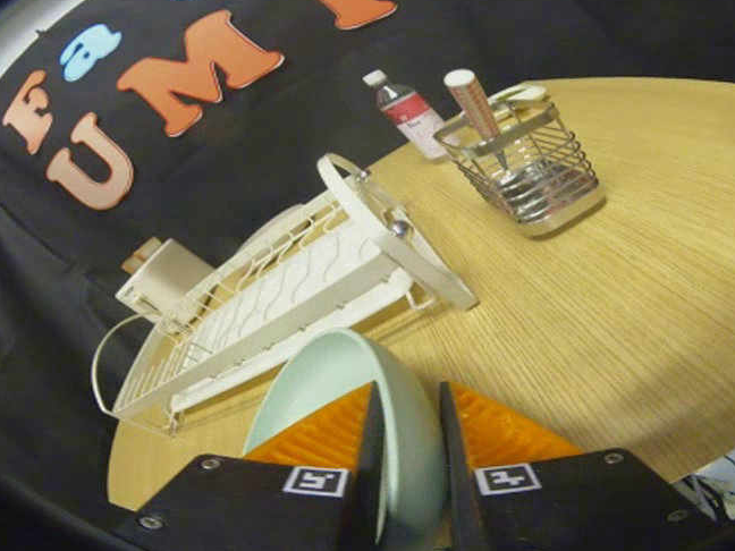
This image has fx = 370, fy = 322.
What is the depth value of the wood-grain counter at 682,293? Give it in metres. 0.13
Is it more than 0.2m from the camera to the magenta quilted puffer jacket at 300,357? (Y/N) Not in frame
